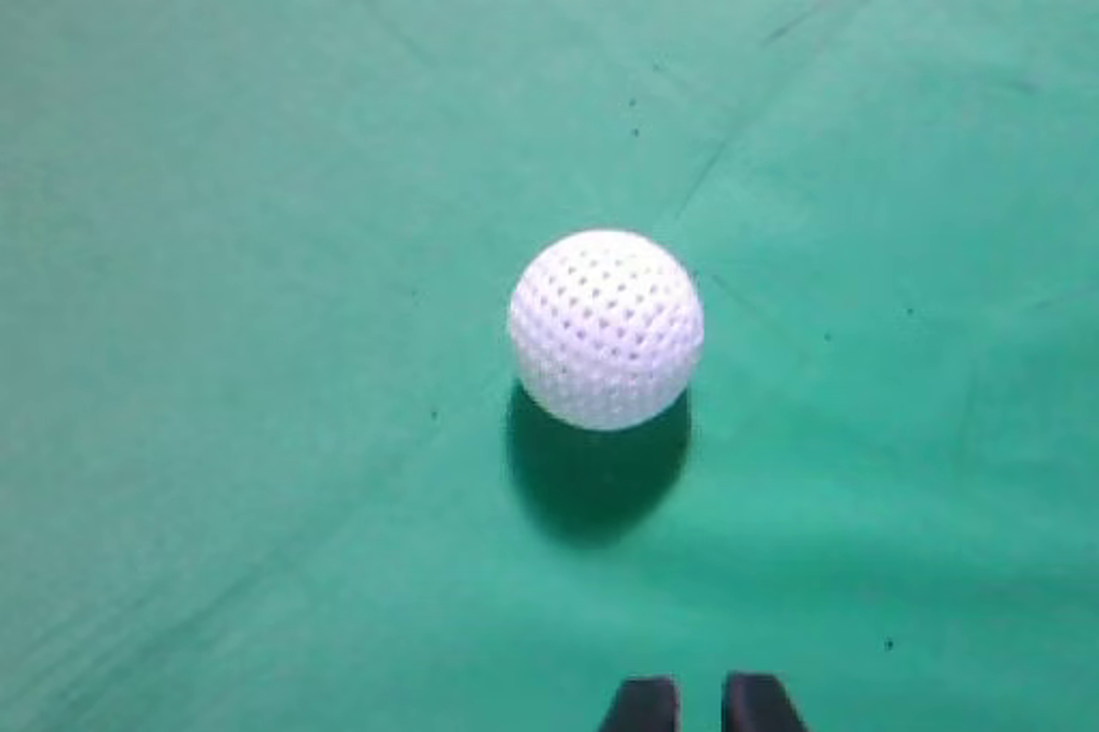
Would you mind estimating how wide the ball is? Tell me briefly. Answer: The ball: about 0.037 m.
Find the depth of the ball. Tell me briefly. Answer: About 0.191 m.
